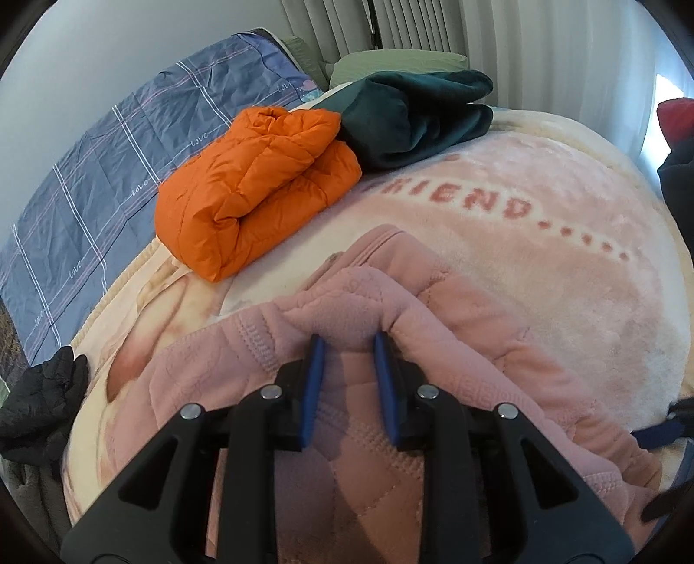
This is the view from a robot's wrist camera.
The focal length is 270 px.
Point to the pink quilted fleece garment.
(433,351)
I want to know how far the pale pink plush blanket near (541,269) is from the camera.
~16.0 cm
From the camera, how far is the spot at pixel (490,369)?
~9.3 cm
